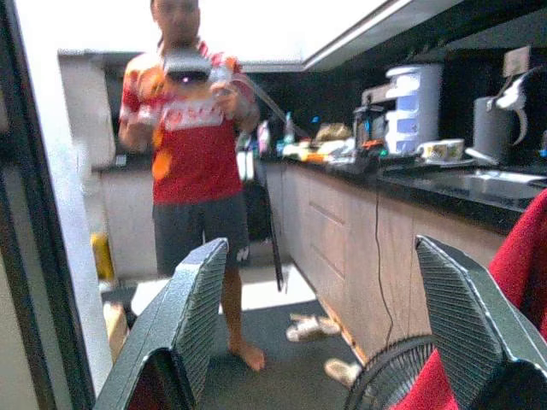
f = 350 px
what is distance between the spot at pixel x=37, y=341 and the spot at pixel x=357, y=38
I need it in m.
It comes to 1.548 metres.

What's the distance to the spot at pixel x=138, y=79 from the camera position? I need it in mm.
Roughly 1122 millimetres.

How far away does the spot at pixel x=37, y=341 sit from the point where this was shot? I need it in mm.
Around 847 millimetres.

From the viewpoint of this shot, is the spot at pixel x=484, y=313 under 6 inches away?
Yes

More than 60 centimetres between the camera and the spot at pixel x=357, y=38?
Yes

